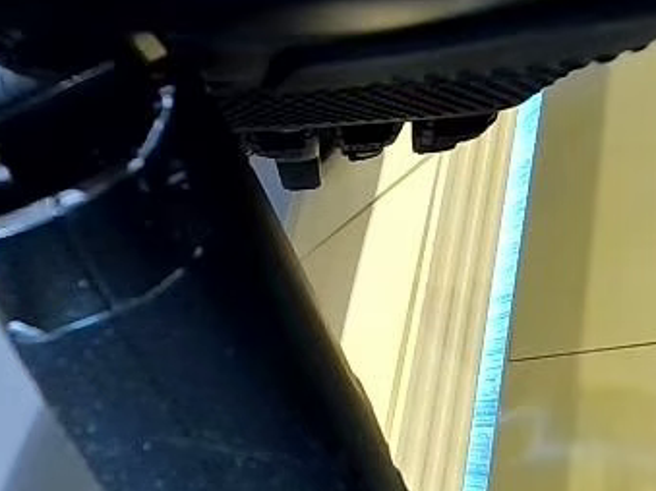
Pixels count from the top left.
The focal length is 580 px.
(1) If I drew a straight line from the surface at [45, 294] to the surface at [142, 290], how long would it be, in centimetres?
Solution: That's roughly 0.9cm.
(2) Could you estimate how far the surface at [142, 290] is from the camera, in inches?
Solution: Estimated at 2.2in.
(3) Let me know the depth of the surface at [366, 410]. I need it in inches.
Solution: Around 2.9in.
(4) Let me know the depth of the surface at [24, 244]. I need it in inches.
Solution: I'd estimate 2.0in.
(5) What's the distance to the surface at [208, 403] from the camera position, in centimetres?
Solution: The depth is 6.1cm.
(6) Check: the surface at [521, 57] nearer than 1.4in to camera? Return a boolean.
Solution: false
